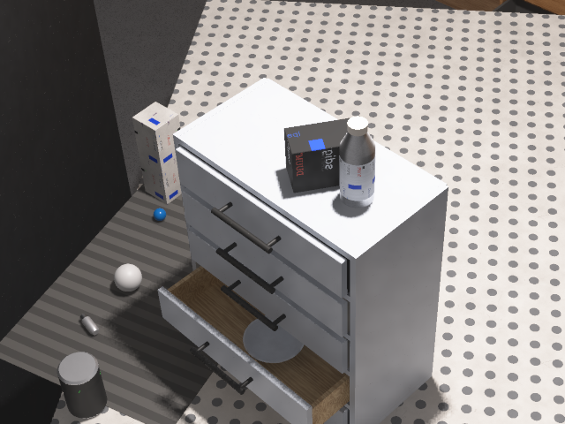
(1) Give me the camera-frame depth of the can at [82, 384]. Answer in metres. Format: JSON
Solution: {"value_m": 1.90}
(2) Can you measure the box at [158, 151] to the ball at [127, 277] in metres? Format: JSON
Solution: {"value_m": 0.29}
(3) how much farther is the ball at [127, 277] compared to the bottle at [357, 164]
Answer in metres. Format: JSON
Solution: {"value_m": 0.57}
